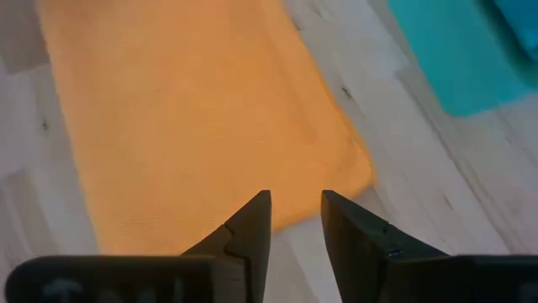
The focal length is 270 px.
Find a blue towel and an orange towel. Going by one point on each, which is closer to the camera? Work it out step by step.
Blue towel: at (522, 24), depth ~ 25.1 cm
Orange towel: at (206, 122), depth ~ 21.0 cm
Comparison: 21.0 < 25.1
Answer: orange towel
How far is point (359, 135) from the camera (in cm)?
22.3
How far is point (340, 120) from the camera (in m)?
0.22
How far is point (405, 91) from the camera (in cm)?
24.0
